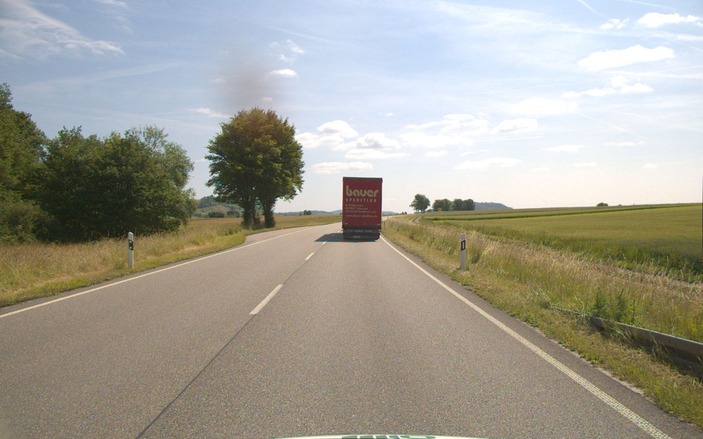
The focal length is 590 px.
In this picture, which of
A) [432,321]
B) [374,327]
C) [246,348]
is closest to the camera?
[246,348]

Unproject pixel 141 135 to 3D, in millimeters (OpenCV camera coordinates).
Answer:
(-25356, -9045, 69444)

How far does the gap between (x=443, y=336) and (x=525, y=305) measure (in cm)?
304

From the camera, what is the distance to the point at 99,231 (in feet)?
204

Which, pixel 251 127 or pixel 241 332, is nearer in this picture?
pixel 241 332

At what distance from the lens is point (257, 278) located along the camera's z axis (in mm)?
14550

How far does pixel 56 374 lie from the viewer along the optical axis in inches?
228

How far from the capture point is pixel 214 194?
73185 millimetres

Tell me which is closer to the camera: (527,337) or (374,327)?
(527,337)

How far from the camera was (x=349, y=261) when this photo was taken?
2042cm

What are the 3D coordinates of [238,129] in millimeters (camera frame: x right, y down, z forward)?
(-12878, -8909, 64033)

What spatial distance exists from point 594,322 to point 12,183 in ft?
205

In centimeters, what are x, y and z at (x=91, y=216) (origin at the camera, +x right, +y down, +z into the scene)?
(-2700, 6, 6003)

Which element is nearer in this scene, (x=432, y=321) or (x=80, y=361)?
(x=80, y=361)

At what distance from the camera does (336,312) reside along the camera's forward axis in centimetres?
959

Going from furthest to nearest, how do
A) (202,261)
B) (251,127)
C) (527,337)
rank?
(251,127)
(202,261)
(527,337)

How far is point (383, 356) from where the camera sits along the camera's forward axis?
6.65m

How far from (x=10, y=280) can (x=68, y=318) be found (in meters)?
6.22

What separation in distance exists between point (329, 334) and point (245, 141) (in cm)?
5874

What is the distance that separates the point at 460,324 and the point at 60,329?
5.56 m

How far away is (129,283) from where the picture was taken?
1368 cm

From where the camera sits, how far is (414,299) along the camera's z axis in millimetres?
11277

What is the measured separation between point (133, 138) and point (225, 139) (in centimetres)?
986
